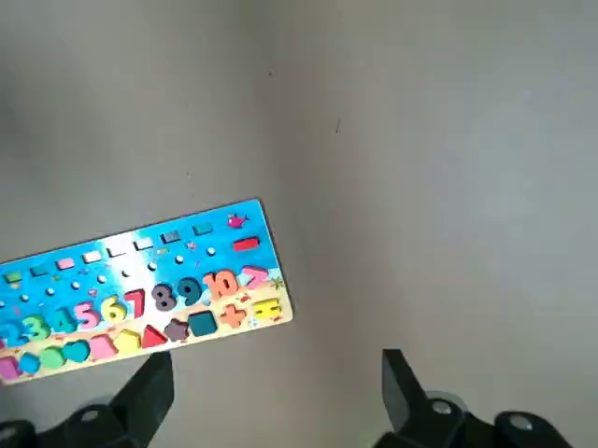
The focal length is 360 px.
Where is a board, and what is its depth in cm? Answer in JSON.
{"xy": [192, 279], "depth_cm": 48.5}
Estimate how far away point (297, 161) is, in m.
0.45
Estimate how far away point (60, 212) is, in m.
0.47
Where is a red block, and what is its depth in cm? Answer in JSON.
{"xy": [249, 243], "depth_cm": 47.2}
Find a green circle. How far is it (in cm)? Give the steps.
Pixel: (52, 358)
Opposite edges: (46, 347), (56, 367)
Size in pixels = √((56 - 46)² + (367 - 347)²) = 22 px
Physical size ≈ 3.4 cm
Distance from the camera = focal length · physical size / size in pixels = 360 · 3.4 / 22 = 55.6 cm
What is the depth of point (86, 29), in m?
0.41
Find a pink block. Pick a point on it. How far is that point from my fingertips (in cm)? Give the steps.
Where the fingertips would meet: at (280, 352), depth ≈ 15.6 cm
Pink block: at (103, 345), depth ≈ 51.7 cm
Ahead = object depth - fingertip depth = 51.7 - 15.6 = 36.1 cm
Right of the fingertips ≈ -27.5 cm
Down from the fingertips ≈ 11.9 cm
Straight-line distance = √(ahead² + right² + down²) = √(36.1² + (-27.5)² + 11.9²) = 46.9 cm
